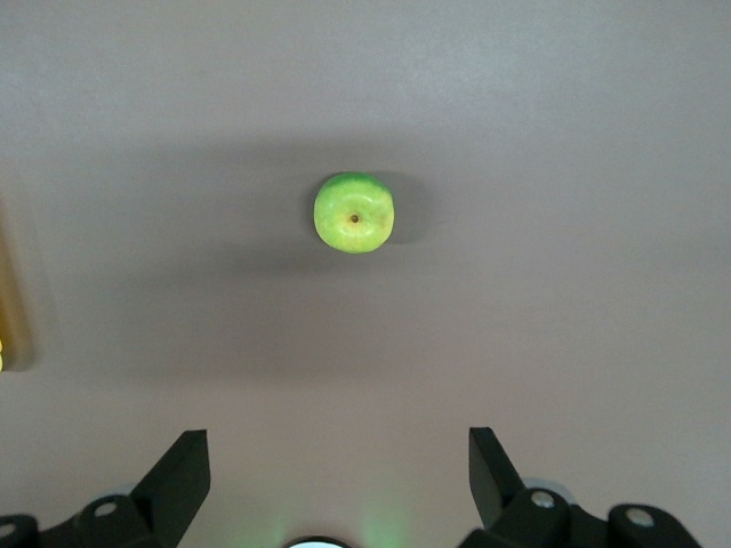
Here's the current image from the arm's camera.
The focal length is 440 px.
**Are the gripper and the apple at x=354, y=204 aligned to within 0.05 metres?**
No

